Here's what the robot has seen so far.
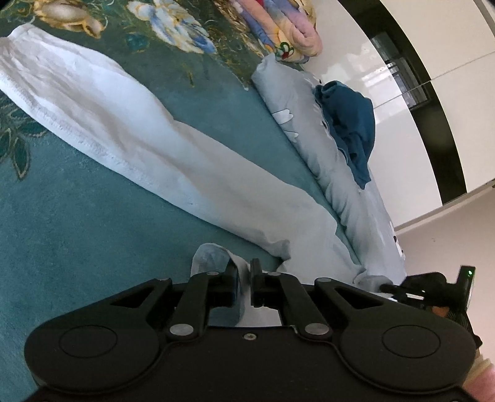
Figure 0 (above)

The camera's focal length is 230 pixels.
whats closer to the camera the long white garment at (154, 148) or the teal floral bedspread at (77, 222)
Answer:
the teal floral bedspread
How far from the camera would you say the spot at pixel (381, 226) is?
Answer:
75.6 cm
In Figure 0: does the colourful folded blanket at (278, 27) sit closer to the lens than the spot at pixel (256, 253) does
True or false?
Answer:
false
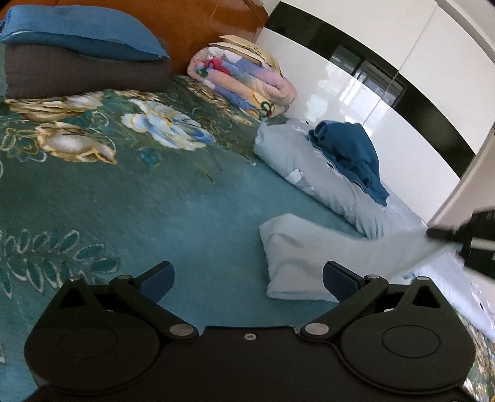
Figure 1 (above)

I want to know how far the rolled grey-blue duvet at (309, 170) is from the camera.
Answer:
45.2 cm
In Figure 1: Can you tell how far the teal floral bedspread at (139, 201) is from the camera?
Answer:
20.8 cm
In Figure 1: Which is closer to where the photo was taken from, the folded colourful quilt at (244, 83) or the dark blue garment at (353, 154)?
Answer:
the dark blue garment
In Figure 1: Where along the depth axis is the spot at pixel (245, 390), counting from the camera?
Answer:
3.8 cm
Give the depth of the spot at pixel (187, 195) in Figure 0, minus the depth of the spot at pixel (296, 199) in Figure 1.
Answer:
-24.9 cm
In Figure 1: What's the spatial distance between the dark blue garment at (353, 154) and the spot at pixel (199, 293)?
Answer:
59.5 cm
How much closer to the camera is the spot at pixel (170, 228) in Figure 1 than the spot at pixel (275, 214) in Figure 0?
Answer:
6.3 cm
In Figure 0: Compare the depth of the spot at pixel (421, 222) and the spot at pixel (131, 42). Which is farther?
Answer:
the spot at pixel (421, 222)
